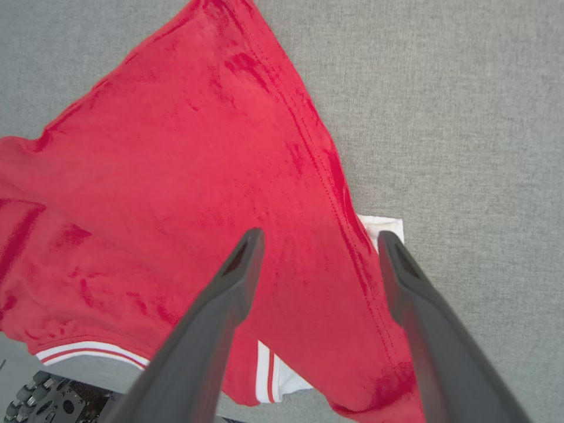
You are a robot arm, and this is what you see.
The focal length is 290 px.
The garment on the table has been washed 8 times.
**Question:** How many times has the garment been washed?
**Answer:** 8 times

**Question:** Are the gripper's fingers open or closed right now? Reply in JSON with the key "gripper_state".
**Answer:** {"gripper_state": "open"}

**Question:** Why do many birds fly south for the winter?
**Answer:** Many birds migrate to find warmer places with more food.

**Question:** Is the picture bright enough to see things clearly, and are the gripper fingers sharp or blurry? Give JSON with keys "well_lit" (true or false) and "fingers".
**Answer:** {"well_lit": true, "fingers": "blurry"}

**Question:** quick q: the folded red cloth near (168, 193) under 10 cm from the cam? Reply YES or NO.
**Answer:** NO

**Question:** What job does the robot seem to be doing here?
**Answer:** Handling or folding a garment

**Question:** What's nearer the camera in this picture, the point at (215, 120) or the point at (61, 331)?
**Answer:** Pretty sure it's the point at (215, 120).

